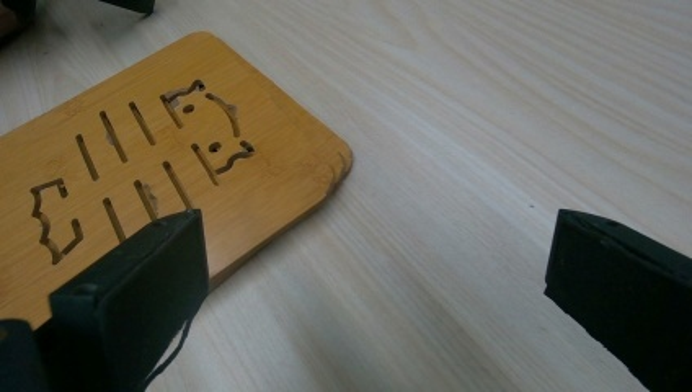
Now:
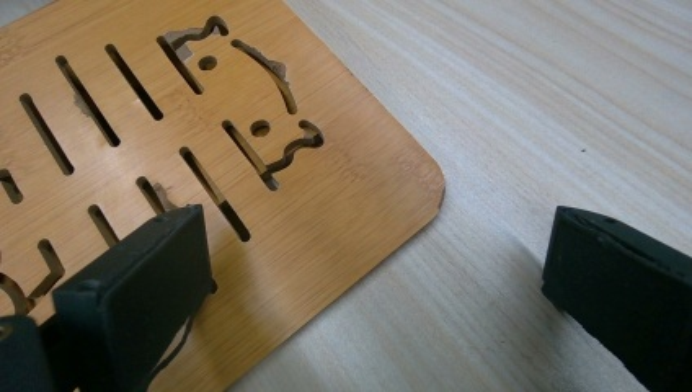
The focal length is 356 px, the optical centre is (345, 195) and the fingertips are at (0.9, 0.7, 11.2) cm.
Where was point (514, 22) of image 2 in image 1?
[472, 93]
